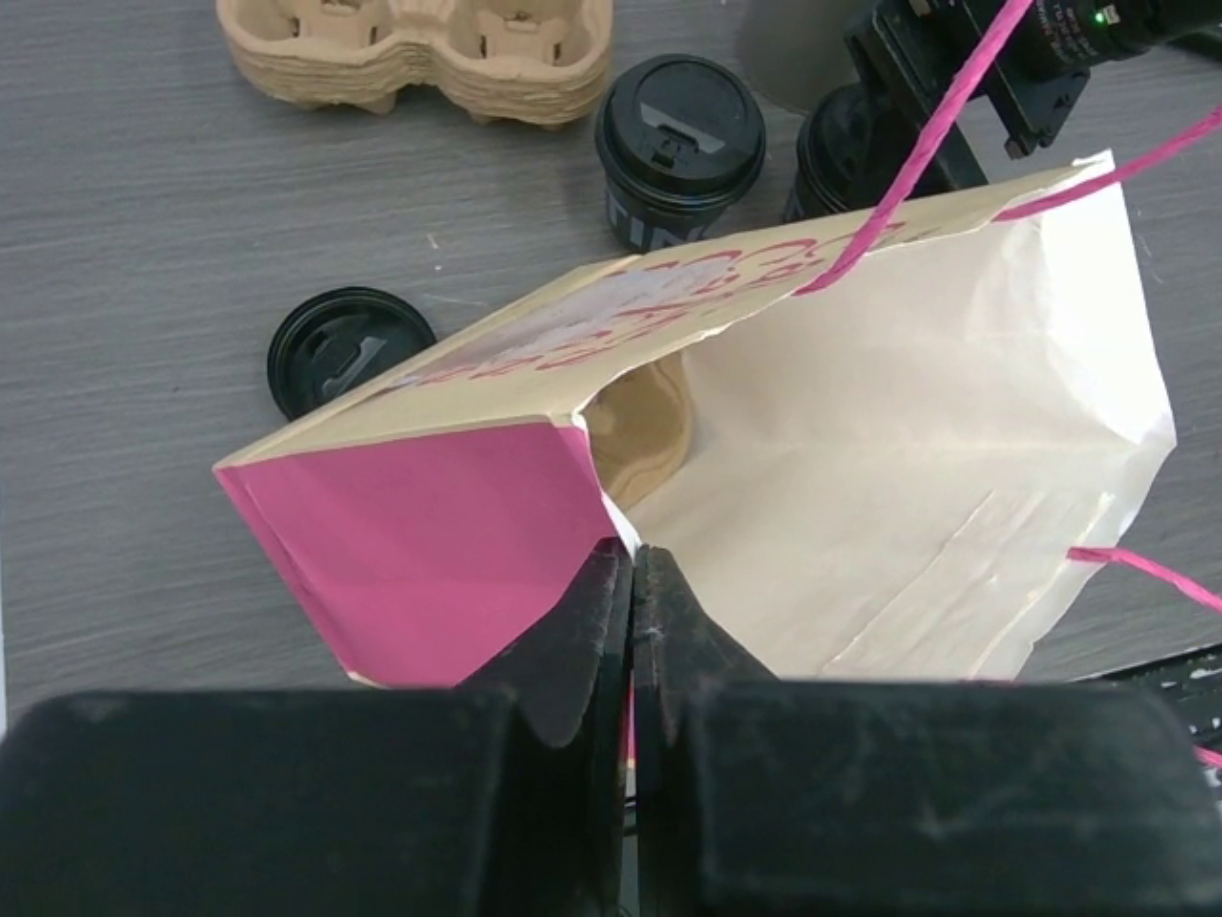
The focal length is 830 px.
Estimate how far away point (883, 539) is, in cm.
26.4
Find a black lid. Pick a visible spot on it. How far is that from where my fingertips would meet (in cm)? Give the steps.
Where the fingertips would meet: at (629, 562), depth ≈ 14.9 cm
Black lid: at (354, 329), depth ≈ 46.9 cm
Ahead = object depth − fingertip depth = 46.9 − 14.9 = 32.0 cm
Right of the fingertips ≈ -16.2 cm
Down from the fingertips ≈ -9.4 cm
Total distance = √(ahead² + right² + down²) = √(32.0² + (-16.2)² + (-9.4)²) = 37.1 cm
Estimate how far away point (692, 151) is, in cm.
41.9
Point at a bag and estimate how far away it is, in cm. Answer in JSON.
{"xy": [871, 438], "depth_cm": 29.2}
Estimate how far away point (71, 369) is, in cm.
44.9
